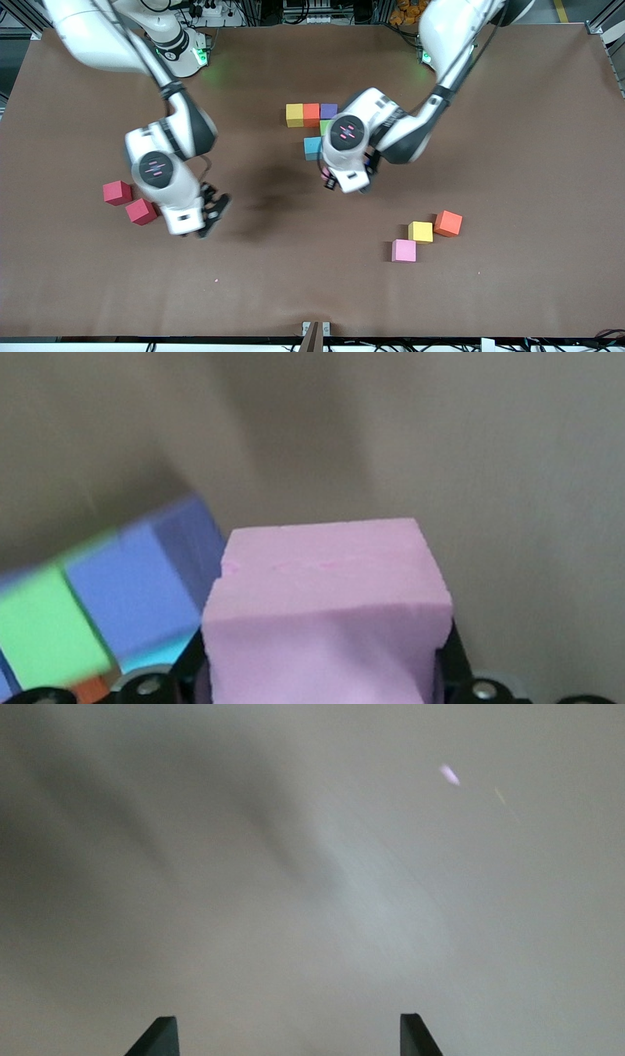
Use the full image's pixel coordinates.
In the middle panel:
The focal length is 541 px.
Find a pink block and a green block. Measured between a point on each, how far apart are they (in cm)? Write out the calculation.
Pink block: pixel (326, 647), depth ≈ 13.0 cm
Green block: pixel (45, 628), depth ≈ 29.6 cm
Offset across the image ≈ 17.5 cm
Depth offset = 29.6 − 13.0 = 16.6 cm
Total distance = √(offset across the image² + depth offset²) = √(17.5² + 16.6²) = 24.1 cm
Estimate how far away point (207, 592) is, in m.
0.296
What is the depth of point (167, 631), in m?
0.284
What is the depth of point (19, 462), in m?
0.342
